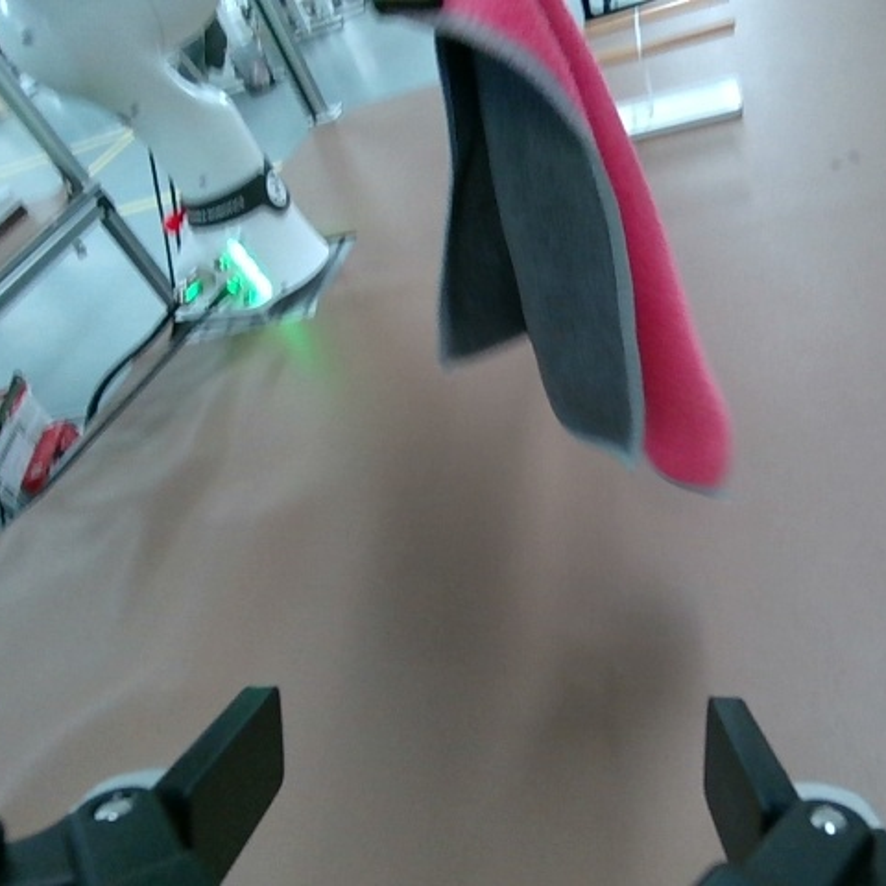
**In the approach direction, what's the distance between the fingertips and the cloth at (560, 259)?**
15 centimetres

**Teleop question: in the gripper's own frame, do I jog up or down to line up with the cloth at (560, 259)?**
up

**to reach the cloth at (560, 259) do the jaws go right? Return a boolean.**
true

